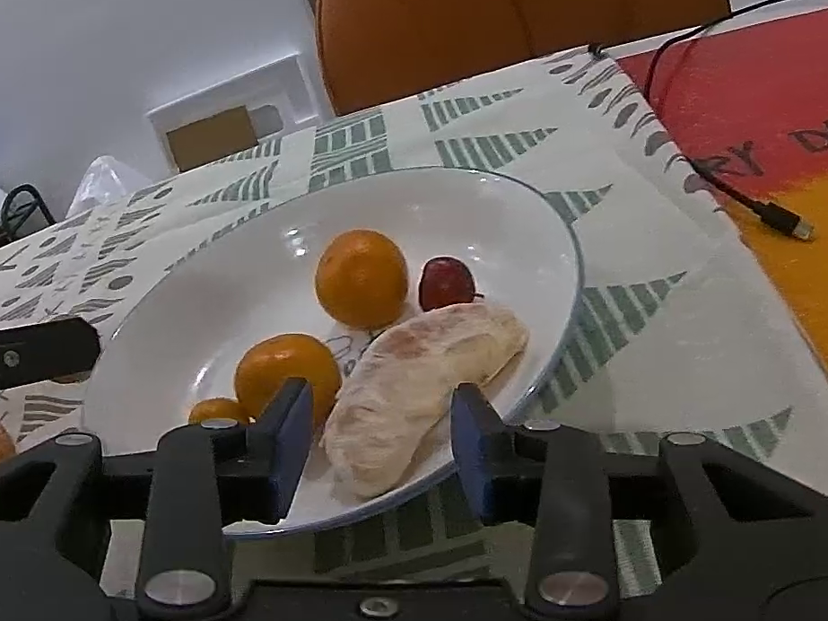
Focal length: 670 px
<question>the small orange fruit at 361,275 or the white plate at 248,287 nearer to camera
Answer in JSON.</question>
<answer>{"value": "small orange fruit"}</answer>
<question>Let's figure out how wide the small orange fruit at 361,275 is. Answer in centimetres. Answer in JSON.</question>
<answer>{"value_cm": 3.9}</answer>
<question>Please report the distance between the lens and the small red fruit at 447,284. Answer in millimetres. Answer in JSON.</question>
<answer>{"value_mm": 266}</answer>
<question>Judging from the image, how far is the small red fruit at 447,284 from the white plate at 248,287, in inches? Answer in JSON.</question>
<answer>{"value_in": 4.4}</answer>
